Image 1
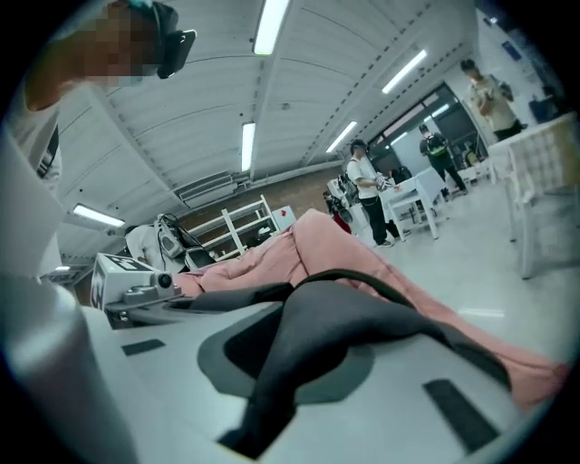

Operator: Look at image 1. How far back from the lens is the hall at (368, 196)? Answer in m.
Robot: 1.69 metres.
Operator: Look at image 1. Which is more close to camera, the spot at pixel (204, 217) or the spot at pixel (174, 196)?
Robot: The spot at pixel (174, 196).
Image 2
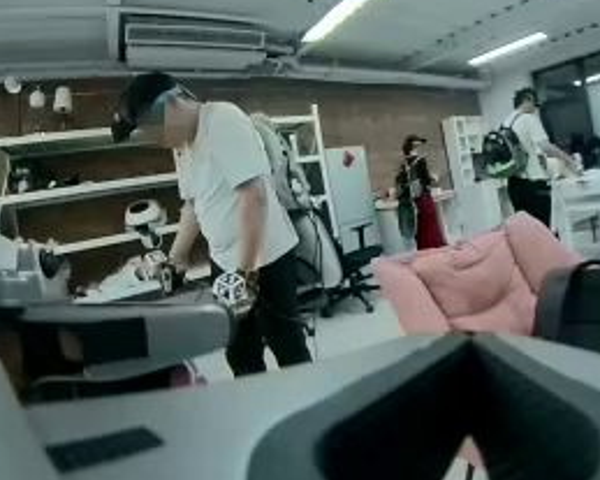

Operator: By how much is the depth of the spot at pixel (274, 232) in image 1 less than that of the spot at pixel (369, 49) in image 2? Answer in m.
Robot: 1.05 metres.
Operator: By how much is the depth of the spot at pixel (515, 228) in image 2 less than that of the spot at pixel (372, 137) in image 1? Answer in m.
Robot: 2.58 metres.
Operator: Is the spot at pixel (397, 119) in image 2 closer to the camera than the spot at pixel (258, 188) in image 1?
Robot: Nope.
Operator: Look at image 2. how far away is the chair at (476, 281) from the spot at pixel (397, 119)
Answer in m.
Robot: 4.28 metres.
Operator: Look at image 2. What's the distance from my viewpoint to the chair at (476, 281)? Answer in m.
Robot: 0.95 metres.
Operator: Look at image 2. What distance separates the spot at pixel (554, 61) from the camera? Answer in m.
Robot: 3.60 metres.
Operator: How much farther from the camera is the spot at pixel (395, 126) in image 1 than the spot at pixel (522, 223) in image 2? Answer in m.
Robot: 1.86 metres.
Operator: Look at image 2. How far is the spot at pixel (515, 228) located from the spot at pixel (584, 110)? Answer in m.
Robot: 4.30 metres.
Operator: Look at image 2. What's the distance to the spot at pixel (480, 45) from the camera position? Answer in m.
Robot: 3.74 metres.
